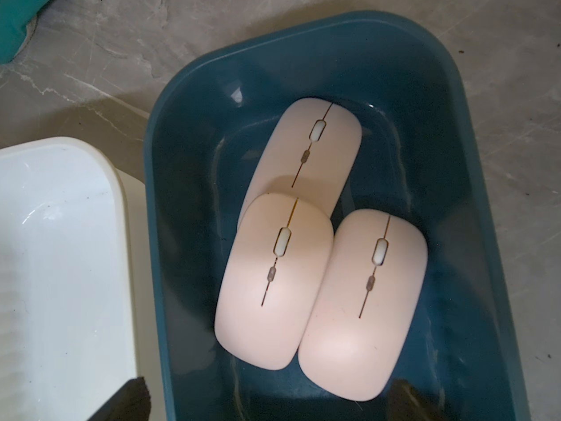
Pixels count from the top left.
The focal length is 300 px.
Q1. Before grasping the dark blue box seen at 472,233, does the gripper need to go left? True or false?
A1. false

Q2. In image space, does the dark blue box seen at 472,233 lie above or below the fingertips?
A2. In the image, the dark blue box seen at 472,233 is above the fingertips.

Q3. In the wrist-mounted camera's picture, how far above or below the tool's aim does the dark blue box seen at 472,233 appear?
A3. According to the wrist camera, the dark blue box seen at 472,233 sits relative to the claw's center line at 2.2 cm up.

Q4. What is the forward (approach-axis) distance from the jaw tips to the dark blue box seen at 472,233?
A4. For the fingertips to be even with the dark blue box seen at 472,233, the arm must advance 6.1 cm.

